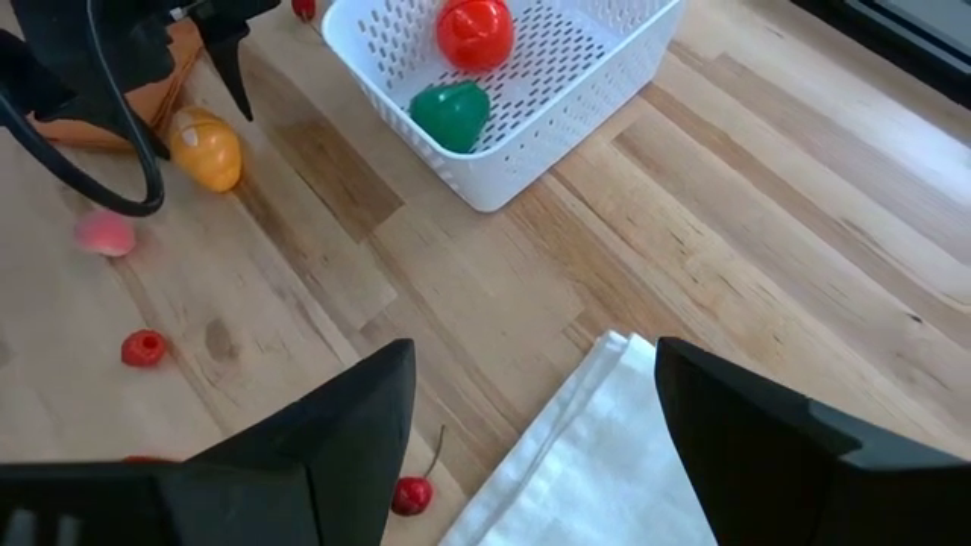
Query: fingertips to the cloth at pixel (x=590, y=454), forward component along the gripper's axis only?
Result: 121 millimetres
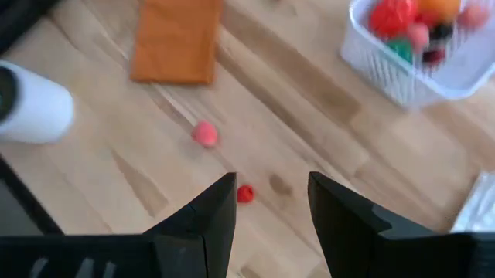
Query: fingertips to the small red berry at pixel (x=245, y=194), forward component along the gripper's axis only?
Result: 170 millimetres
